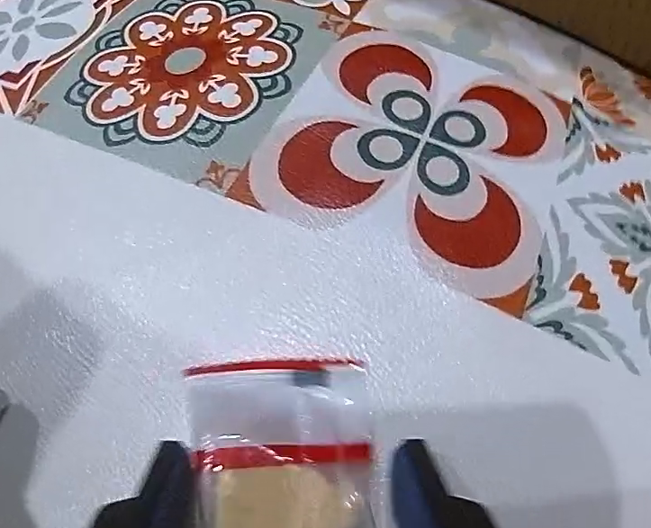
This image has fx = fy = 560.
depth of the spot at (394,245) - 15.4 cm
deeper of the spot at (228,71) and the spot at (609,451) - The spot at (228,71)
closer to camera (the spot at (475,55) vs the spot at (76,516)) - The spot at (76,516)
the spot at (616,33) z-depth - 19.7 cm
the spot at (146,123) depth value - 17.4 cm
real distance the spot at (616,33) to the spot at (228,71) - 16.0 cm
